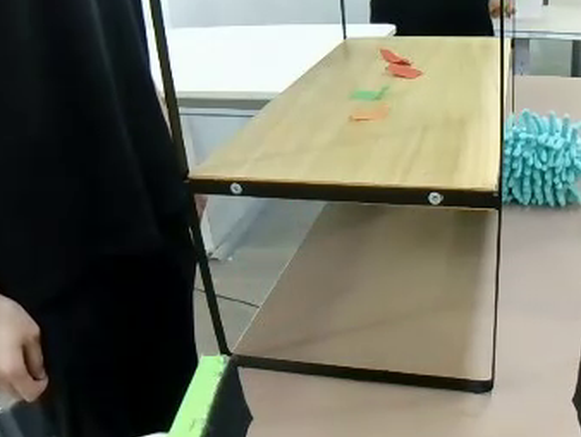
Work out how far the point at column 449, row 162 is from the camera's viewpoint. 14.8 inches
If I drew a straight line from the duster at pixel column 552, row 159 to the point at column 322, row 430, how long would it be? 14.5 inches
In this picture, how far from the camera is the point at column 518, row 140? 23.6 inches
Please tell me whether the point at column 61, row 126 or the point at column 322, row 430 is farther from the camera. the point at column 61, row 126
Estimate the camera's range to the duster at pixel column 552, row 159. 23.1 inches
